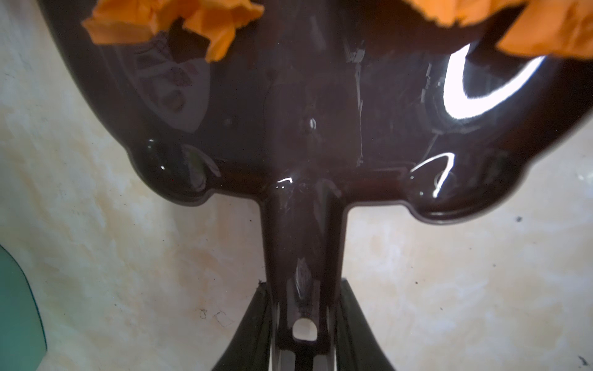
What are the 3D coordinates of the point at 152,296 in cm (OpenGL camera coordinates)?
(-10.4, -7.8, -14.5)

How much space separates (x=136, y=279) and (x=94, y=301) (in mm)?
57

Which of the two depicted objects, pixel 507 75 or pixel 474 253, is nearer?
pixel 507 75

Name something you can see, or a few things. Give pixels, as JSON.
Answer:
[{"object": "dustpan", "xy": [305, 128]}]

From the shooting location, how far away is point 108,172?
111mm

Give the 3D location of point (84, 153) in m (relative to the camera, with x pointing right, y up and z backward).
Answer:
(-0.114, 0.012, -0.109)

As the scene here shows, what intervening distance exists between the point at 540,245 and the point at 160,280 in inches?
8.15

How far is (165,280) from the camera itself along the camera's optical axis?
0.14 metres

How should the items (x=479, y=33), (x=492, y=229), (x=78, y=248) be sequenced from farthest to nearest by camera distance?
(x=78, y=248) > (x=492, y=229) > (x=479, y=33)

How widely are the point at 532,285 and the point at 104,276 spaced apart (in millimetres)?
253

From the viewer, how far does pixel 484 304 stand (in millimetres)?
105

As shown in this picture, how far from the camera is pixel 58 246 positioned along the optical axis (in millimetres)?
142

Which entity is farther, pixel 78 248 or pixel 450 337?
pixel 78 248

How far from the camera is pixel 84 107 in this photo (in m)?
0.10

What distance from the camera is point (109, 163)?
0.11m

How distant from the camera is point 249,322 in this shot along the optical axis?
62 millimetres

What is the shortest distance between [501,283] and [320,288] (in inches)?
3.64

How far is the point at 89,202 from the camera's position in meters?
0.12
